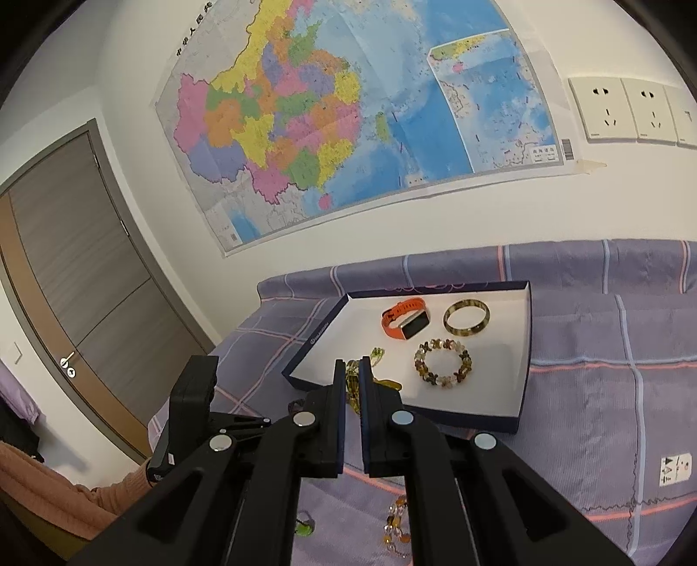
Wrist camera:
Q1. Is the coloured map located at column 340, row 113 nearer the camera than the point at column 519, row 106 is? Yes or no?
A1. No.

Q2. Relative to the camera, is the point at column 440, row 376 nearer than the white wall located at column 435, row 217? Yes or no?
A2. Yes.

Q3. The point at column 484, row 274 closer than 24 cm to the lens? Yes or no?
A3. No.

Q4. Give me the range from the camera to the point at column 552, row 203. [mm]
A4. The camera is 266 mm from the point at column 552, row 203.

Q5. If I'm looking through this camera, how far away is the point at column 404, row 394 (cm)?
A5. 27.2 cm or so.

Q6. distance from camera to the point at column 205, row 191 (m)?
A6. About 0.658 m.

